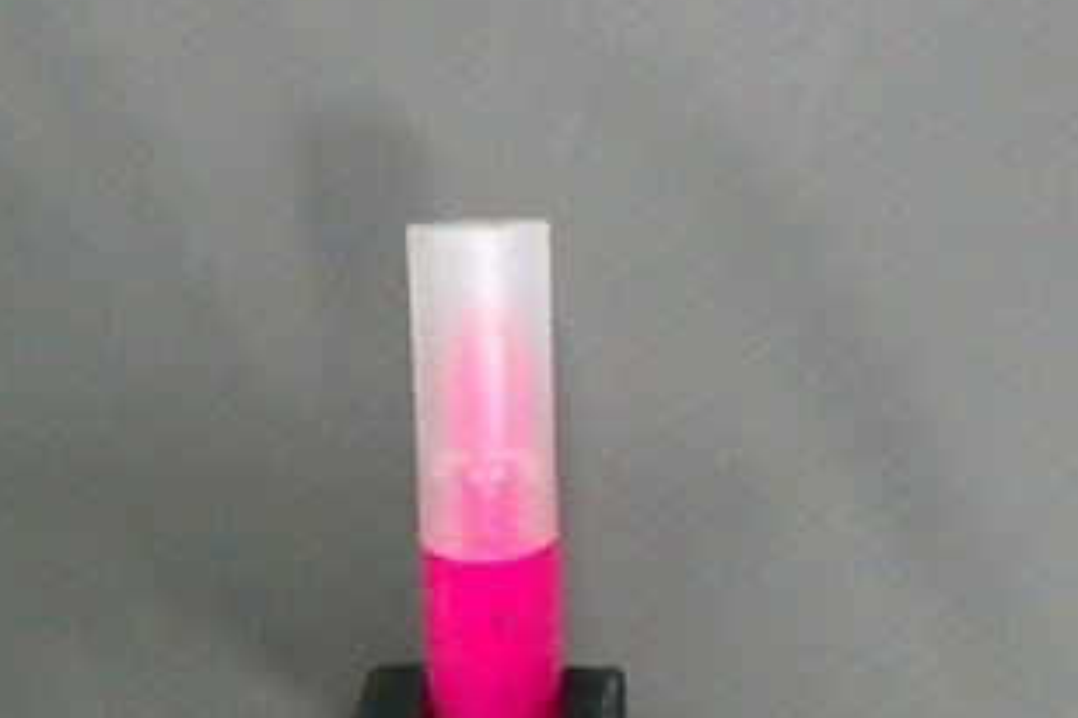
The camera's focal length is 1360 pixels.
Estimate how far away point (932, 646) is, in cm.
18.0
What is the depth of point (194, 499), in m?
0.18
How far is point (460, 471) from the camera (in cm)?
14.4
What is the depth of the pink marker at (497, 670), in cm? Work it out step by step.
Actual span: about 1.4 cm
Edges: (427, 673), (556, 668)
Apparent span = sqrt((556 - 427)^2 + (673 - 668)^2) = 129 px
Distance = focal length * actual span / apparent span = 1360 * 1.4 / 129 = 14.8 cm
